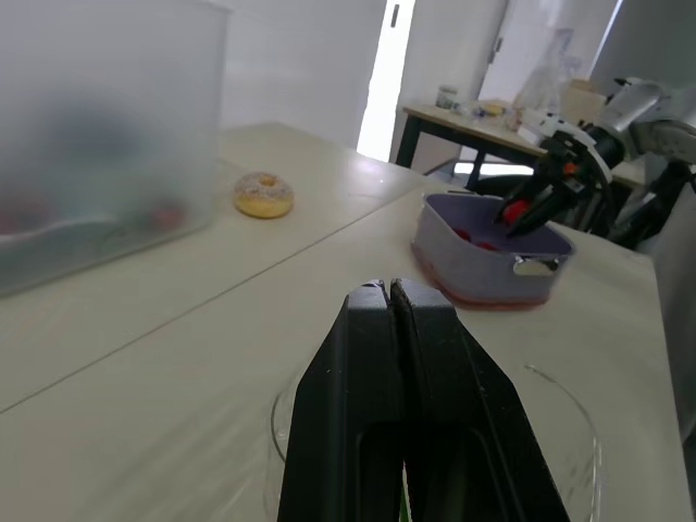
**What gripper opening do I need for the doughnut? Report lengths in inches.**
2.9 in.

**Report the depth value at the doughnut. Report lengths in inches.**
20.5 in.

